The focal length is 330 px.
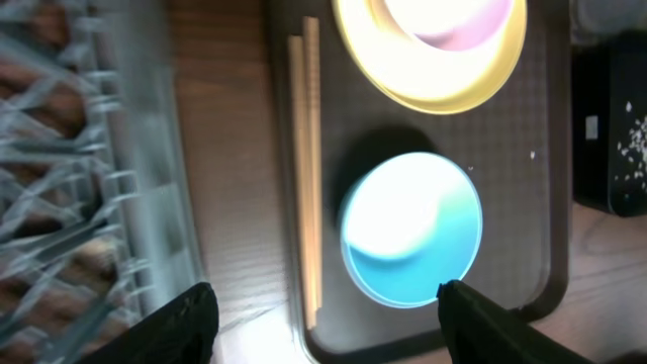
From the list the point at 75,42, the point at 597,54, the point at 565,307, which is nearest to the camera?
the point at 75,42

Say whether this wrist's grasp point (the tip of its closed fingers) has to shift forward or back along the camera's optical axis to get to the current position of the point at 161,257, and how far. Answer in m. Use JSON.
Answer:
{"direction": "forward", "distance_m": 0.097}

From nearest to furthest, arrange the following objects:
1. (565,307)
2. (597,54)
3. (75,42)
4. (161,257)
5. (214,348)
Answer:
(161,257) → (75,42) → (214,348) → (597,54) → (565,307)

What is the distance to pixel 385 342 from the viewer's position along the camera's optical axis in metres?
0.308

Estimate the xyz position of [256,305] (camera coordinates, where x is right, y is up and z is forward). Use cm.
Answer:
(-5.8, -10.2, 27.0)

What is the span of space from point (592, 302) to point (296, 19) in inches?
17.88

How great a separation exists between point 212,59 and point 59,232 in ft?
0.529

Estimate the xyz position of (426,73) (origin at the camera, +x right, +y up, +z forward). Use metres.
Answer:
(0.090, 0.098, 0.295)

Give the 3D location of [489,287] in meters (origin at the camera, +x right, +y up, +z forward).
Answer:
(0.170, -0.109, 0.338)

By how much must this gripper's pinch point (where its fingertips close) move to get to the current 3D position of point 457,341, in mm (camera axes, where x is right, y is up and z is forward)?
(36, -9, -8)

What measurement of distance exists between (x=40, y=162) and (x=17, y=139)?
0.062 ft

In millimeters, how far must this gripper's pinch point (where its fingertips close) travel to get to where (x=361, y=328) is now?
230

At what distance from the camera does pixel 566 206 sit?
343 millimetres

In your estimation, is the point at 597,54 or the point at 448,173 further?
the point at 597,54

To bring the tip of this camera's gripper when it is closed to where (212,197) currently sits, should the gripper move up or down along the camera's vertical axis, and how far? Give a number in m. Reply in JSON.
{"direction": "up", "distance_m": 0.022}

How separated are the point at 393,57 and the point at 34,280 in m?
0.317

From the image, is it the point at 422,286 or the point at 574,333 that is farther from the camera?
the point at 574,333

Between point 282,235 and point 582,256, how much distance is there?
0.351m

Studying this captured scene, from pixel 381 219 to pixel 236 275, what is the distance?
13.3 cm

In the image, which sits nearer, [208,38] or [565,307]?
[208,38]

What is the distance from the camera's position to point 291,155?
10.49 inches

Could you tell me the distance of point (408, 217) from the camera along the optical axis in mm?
299

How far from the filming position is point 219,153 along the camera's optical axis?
0.833ft

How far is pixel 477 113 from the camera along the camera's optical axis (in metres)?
0.318

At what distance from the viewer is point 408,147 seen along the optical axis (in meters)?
0.299

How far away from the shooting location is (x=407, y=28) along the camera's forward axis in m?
0.285

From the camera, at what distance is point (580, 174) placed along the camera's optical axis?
1.130ft
